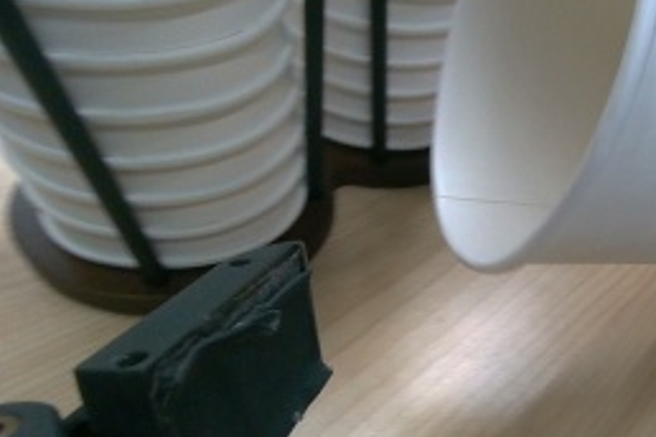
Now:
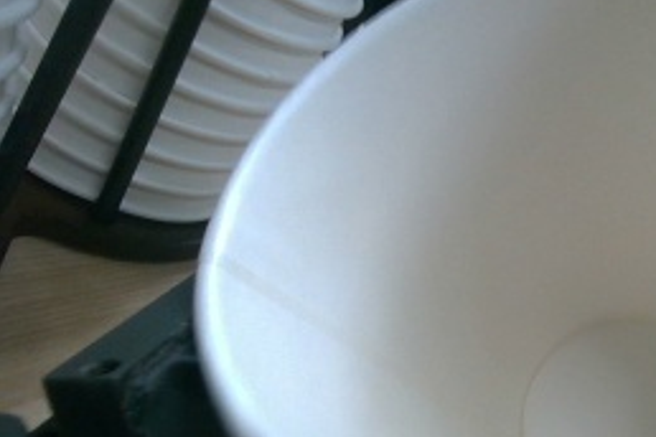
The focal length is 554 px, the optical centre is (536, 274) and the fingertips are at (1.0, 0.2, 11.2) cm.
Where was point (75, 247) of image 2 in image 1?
[372, 186]
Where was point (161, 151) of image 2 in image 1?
[398, 91]
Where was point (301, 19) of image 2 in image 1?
out of view
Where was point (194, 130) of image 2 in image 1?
[414, 64]
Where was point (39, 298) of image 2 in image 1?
[362, 226]
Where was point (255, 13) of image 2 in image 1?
out of view
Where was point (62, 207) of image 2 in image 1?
[353, 158]
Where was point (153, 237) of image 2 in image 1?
[418, 164]
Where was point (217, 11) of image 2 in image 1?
out of view
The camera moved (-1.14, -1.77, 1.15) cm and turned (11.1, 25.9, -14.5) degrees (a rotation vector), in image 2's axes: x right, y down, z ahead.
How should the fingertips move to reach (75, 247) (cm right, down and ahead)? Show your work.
Same point in image 1: (372, 186)
Lens distortion: small
Without the rotation = (372, 186) rotated by (-11.1, -25.9, 14.5) degrees = (66, 200)
Parallax in y = 200 - 247 = -47 px
Pixels from centre = 200 - 274 = -74 px
Depth = (focal length × move down - pixels from centre × move ahead) / parallax = (554 × (-1.77) - (-74) × 1.15) / (-47) = (-980.58 - (-85.1)) / (-47) = -895.48 / (-47) = 19.1 cm
Right of the camera ≈ -16.1 cm
Down from the camera ≈ -0.9 cm
Offset = (right, down, depth) - fingertips = (-16.1, -0.9, 19.1) - (1.0, 0.2, 11.2) = (-17.1, -1.1, 7.9) cm
Between the fingers? no
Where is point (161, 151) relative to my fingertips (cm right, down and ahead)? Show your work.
Same point in image 1: (398, 91)
Lens distortion: small
Without the rotation = (398, 91) rotated by (-11.1, -25.9, 14.5) degrees = (147, 109)
Parallax in y = 109 - 151 = -42 px
Pixels from centre = 109 - 274 = -165 px
Depth = (focal length × move down - pixels from centre × move ahead) / parallax = (554 × (-1.77) - (-165) × 1.15) / (-42) = (-980.58 - (-189.75)) / (-42) = -790.83 / (-42) = 18.8 cm
Right of the camera ≈ -12.9 cm
Down from the camera ≈ -4.2 cm
Offset = (right, down, depth) - fingertips = (-12.9, -4.2, 18.8) - (1.0, 0.2, 11.2) = (-13.9, -4.4, 7.6) cm
Between the fingers? no
